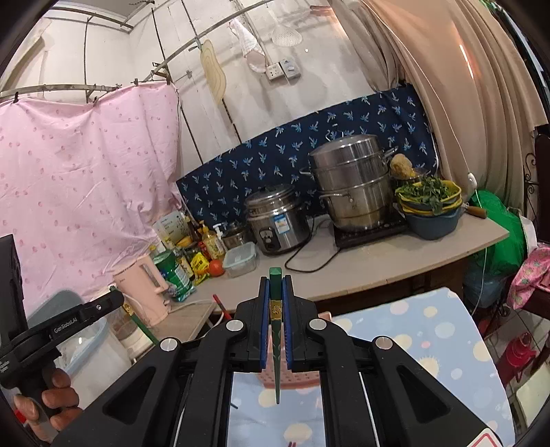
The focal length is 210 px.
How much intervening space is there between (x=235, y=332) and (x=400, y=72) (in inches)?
48.65

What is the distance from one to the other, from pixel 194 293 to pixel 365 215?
0.77 m

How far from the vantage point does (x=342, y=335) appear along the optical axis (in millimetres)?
66

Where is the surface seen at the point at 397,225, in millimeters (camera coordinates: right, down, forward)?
(434, -20, 675)

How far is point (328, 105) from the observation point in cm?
98.3

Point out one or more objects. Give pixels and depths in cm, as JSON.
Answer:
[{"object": "pink holder", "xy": [289, 377], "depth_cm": 34.8}]

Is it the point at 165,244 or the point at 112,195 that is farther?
the point at 165,244

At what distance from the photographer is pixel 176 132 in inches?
44.46

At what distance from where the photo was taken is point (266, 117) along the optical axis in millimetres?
1070

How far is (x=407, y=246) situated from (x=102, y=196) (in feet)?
4.02

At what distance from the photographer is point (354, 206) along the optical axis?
683mm

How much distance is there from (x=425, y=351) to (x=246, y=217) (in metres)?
0.82

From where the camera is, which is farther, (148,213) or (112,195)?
(148,213)

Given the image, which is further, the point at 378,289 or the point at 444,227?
the point at 378,289

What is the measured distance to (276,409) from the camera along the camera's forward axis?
0.32 metres

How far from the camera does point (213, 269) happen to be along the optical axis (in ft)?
3.07

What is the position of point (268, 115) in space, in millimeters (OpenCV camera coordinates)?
(-44, -643, 1062)

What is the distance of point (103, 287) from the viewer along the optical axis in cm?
53.8
